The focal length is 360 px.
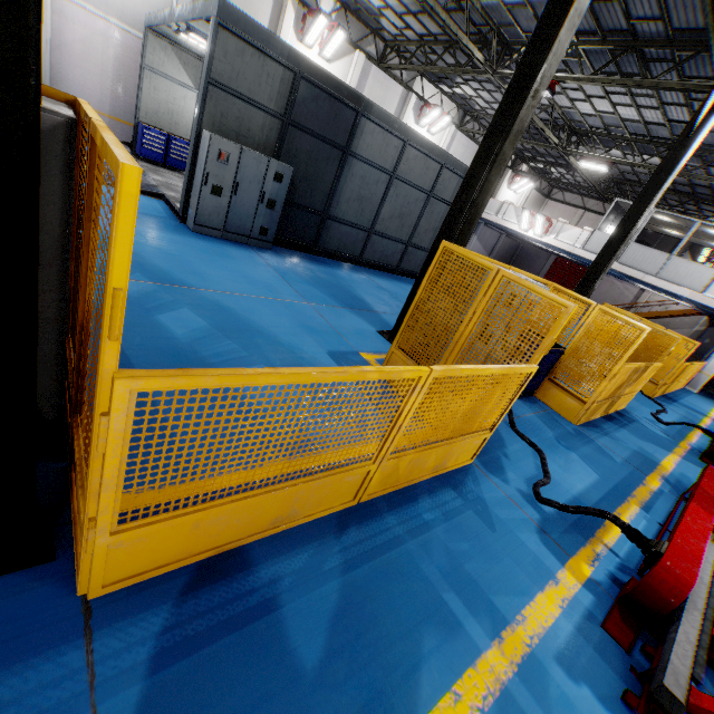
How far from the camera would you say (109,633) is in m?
1.88

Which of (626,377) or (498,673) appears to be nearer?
(498,673)

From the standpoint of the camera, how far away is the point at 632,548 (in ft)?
14.2

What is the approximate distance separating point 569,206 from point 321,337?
117ft

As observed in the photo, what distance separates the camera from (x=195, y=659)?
6.29ft

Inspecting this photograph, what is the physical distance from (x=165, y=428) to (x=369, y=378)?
204 cm

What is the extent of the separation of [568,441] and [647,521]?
5.36ft

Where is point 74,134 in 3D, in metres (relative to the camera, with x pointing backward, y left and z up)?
(-1.84, 1.46, 1.15)

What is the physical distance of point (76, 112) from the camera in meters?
2.27

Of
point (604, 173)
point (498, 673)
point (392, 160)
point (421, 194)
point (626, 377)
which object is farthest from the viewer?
point (604, 173)

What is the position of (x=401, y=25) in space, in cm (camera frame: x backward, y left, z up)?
(-1611, -199, 1498)

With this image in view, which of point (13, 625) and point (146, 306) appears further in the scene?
point (146, 306)

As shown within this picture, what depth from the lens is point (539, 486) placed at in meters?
4.60

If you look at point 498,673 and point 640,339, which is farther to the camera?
point 640,339

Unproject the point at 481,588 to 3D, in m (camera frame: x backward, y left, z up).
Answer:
(-3.00, -1.05, -1.95)

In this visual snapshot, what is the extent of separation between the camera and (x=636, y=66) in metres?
11.9

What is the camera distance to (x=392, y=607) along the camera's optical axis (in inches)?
101

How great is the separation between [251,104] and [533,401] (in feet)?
30.7

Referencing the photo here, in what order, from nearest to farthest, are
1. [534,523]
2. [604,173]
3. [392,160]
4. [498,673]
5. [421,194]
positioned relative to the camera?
[498,673] < [534,523] < [392,160] < [421,194] < [604,173]

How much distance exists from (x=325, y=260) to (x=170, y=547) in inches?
407

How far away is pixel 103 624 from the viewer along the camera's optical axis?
190 centimetres

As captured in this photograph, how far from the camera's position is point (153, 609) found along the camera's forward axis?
2.03 meters

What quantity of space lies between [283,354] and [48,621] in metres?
3.66
